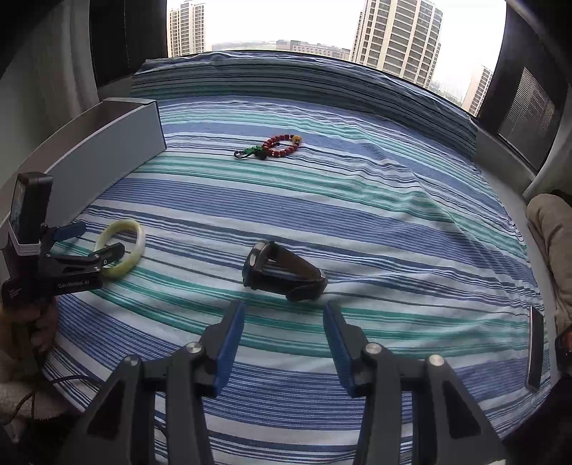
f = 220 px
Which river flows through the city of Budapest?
The Danube flows through Budapest.

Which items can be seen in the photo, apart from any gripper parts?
The photo shows a red beaded loop, a pale ring-shaped roll, a dark object resembling a tape dispenser, a whitish box, a slim black object at the right, and tall buildings outside.

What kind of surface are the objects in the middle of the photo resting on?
They are resting on a surface covered with a striped cloth.

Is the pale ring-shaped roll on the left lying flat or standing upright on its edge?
The pale ring-shaped roll is lying flat on the cloth.

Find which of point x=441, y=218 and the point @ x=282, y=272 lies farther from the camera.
point x=441, y=218

